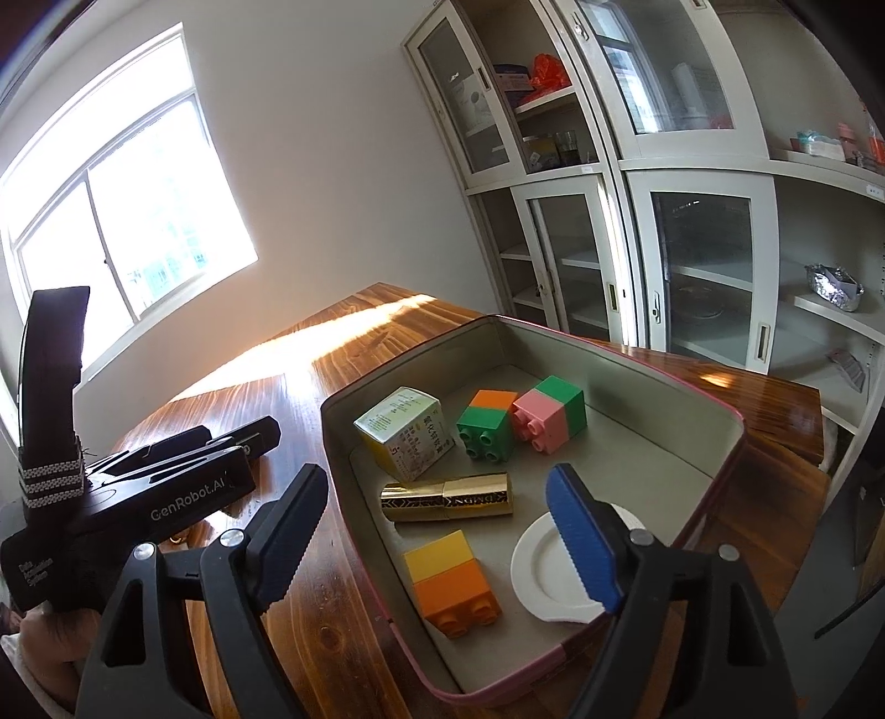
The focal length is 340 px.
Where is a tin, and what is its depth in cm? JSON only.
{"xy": [553, 354], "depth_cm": 24.9}
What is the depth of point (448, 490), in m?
0.187
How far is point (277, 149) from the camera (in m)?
1.038
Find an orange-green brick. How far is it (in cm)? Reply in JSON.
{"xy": [487, 423], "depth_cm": 21.3}
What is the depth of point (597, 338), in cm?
124.0
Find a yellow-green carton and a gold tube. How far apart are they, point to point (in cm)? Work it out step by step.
Yellow-green carton: pixel (404, 432), depth ~ 21.8 cm
Gold tube: pixel (448, 495), depth ~ 18.5 cm
Gap in the image plane ~ 4.2 cm
Depth gap = 21.8 - 18.5 = 3.3 cm
Straight-line distance = sqrt(gap in the image plane**2 + depth gap**2) = sqrt(4.2**2 + 3.3**2) = 5.3 cm
